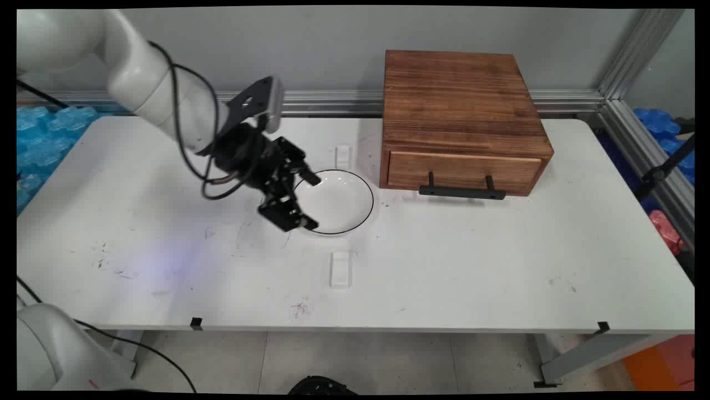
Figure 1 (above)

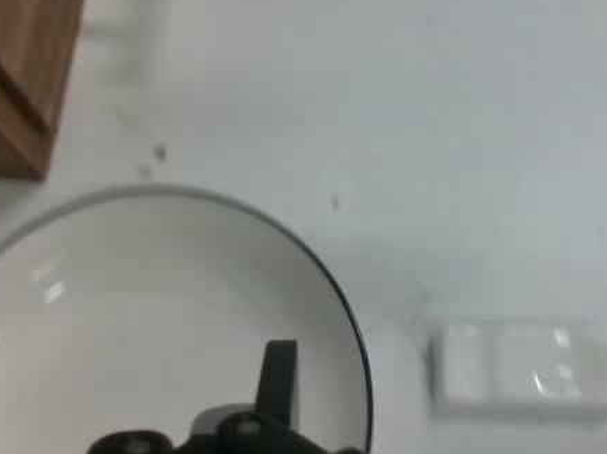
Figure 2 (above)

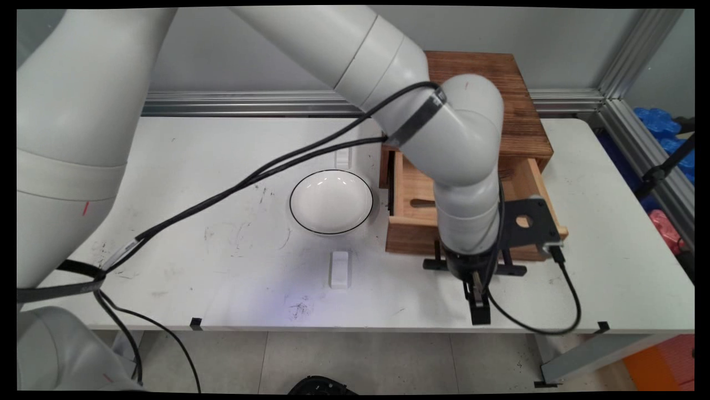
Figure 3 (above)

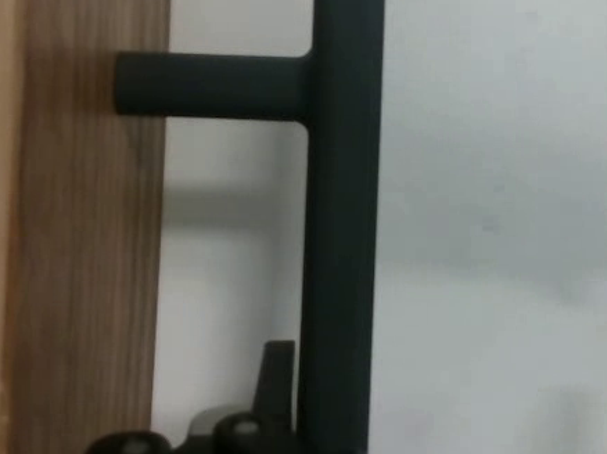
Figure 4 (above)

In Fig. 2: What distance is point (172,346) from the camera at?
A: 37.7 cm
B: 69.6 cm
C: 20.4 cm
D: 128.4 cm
A
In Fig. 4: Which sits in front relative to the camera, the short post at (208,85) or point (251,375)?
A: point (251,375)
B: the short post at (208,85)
B
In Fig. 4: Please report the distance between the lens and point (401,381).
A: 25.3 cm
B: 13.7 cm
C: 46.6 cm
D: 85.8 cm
A
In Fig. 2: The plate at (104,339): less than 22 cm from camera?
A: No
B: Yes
A
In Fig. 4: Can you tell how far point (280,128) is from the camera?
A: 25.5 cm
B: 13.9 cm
A
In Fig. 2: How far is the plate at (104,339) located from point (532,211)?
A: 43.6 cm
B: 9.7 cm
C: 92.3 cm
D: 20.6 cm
D
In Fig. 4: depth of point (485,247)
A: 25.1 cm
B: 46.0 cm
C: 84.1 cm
A
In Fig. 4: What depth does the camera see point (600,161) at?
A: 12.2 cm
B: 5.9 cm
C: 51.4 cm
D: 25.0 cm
D
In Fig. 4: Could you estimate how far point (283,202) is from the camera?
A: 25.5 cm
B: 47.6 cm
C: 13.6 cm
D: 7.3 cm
A
